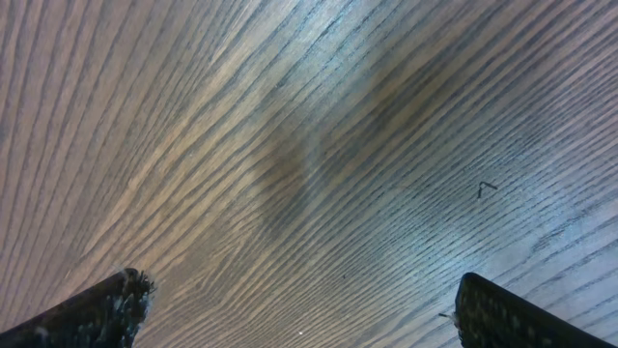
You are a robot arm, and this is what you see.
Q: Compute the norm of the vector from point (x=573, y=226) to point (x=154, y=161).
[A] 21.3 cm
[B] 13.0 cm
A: A
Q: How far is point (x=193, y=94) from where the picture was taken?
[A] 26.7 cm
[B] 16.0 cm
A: B
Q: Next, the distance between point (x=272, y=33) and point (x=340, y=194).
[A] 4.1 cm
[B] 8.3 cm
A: B
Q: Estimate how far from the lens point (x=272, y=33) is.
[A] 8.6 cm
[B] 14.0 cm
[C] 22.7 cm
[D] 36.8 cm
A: B
